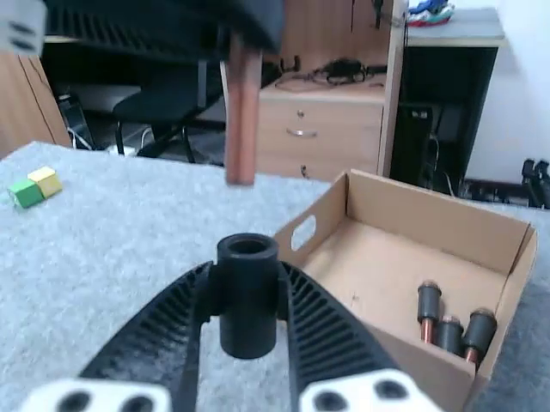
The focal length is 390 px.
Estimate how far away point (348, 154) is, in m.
1.190
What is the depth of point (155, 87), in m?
1.953
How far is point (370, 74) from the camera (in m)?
1.233
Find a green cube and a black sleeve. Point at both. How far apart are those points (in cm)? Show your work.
Green cube: at (33, 186), depth: about 57.3 cm
Black sleeve: at (248, 279), depth: about 12.2 cm
Gap across the image: about 34.2 cm
Depth gap = 57.3 - 12.2 = 45.1 cm
Distance = sqrt(gap across the image^2 + depth gap^2) = sqrt(34.2^2 + 45.1^2) = 56.6 cm
